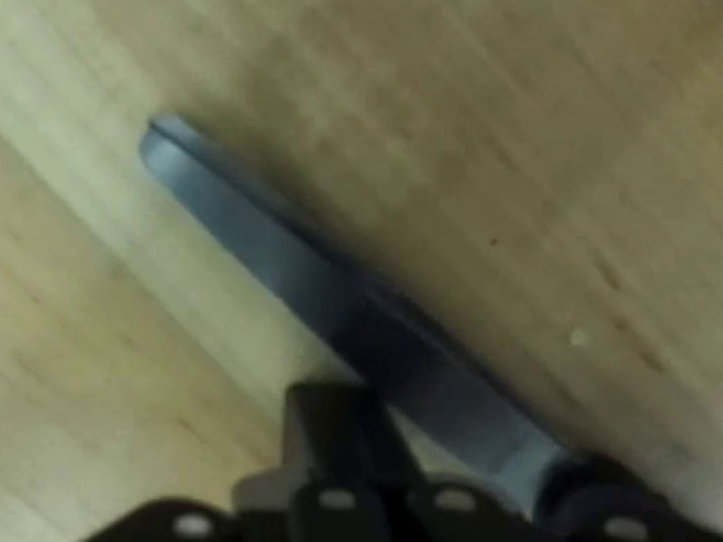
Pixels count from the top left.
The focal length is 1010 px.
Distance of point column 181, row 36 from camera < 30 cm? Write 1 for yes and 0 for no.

1

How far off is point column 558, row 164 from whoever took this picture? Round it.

17 cm.

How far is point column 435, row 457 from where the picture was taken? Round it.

17 cm.

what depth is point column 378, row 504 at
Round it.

13 cm.

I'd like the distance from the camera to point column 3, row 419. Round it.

17 cm.

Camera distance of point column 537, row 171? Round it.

17 cm.

